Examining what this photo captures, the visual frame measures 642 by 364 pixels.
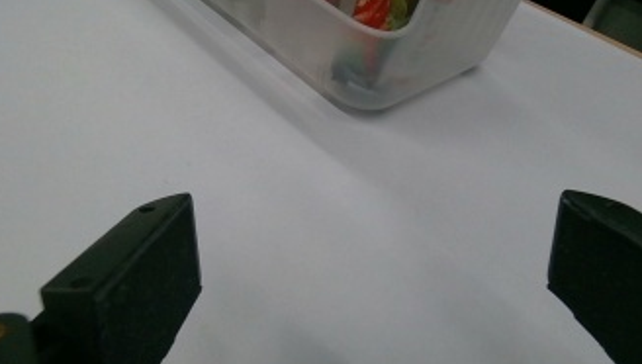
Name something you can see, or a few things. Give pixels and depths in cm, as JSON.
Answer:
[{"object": "tray", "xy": [394, 55], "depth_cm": 19.1}]

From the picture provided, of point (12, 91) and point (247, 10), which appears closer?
point (12, 91)

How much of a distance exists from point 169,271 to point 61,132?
0.139 meters

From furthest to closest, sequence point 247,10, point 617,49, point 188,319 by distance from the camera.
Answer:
point 617,49
point 247,10
point 188,319

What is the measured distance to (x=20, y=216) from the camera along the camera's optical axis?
0.155 metres

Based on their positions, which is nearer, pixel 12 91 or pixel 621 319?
pixel 621 319

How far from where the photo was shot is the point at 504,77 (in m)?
0.277

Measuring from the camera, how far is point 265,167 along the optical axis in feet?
0.620

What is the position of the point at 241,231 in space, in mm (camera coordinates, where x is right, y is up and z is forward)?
(-30, -19, 164)

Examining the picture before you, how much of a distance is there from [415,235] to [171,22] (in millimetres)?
195

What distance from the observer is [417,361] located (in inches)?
5.49

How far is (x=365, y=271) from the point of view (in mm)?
160

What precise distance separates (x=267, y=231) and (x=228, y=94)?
0.088 meters

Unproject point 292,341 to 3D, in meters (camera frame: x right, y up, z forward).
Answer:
(-0.009, -0.052, 0.138)

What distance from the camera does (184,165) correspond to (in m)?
0.183

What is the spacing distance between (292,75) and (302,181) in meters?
0.081

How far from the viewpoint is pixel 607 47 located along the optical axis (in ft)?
1.109

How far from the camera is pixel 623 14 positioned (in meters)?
1.375
